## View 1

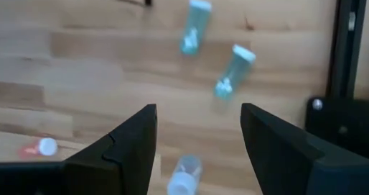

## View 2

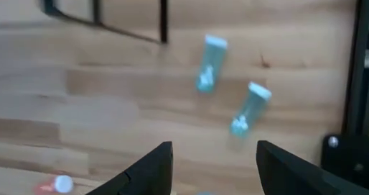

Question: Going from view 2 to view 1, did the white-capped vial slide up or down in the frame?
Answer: up

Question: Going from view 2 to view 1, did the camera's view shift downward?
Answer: yes

